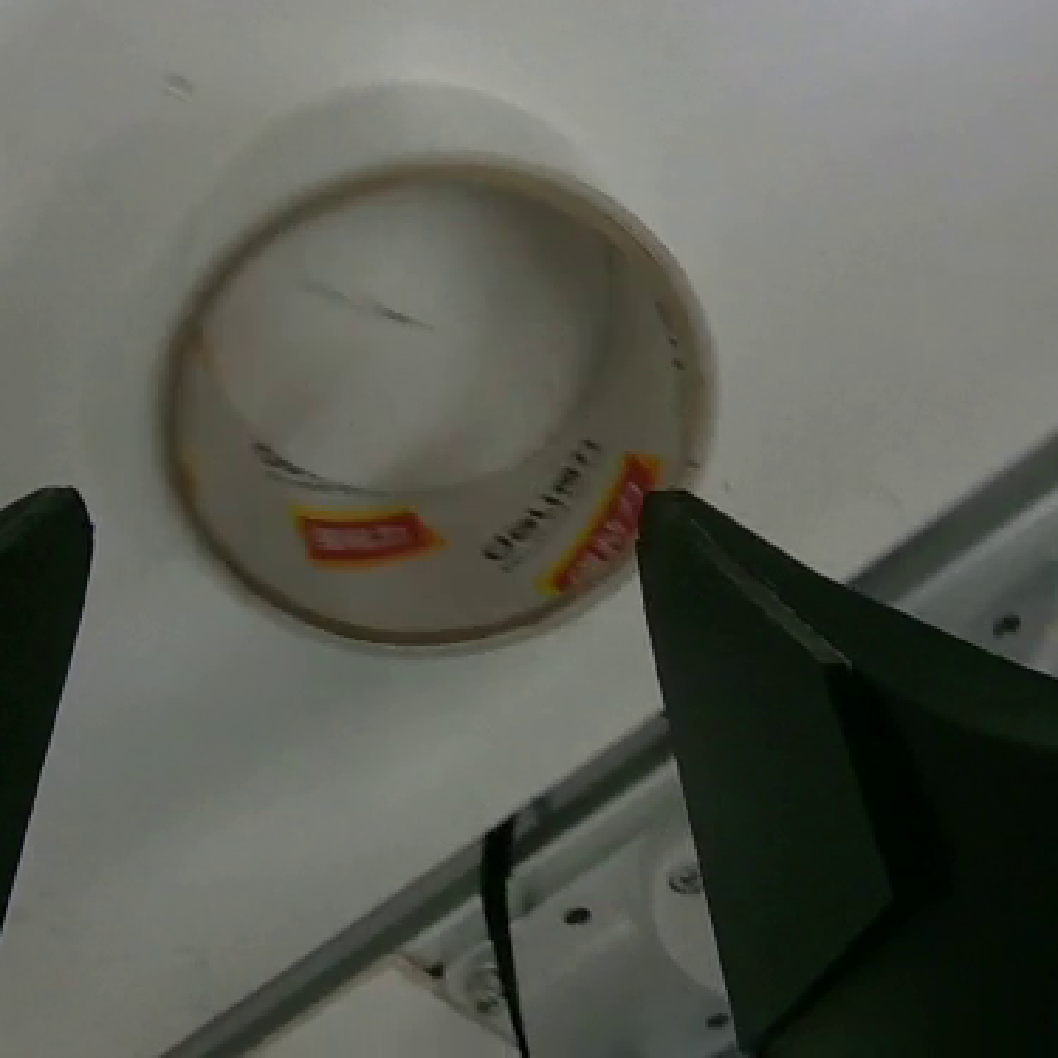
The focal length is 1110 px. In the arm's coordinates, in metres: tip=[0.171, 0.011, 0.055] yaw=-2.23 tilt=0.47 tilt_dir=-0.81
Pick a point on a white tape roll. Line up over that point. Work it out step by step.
White tape roll: pixel (441, 368)
Spot straight below the gripper: (347, 353)
Error right in the image: about 0.017 m
Error up in the image: about -0.004 m
Image right, in the arm's axes = (cos(yaw), sin(yaw)) = (cos(-2.23), sin(-2.23)) = (-0.612, -0.790)
Image up, in the arm's axes = (-sin(yaw), cos(yaw)) = (0.790, -0.612)
Move = error right * image right + error up * image up = 0.017 * (-0.612, -0.790) + (-0.004) * (0.790, -0.612) = (-0.014, -0.011) m
Goal = tip + move = (0.171, 0.011) + (-0.014, -0.011) = (0.157, 0.000) m
Length of the move = sqrt((-0.014)^2 + (-0.011)^2) = 0.018 m
Lined up before moving (within 0.02 m)? 0.018 < 0.02, so yes
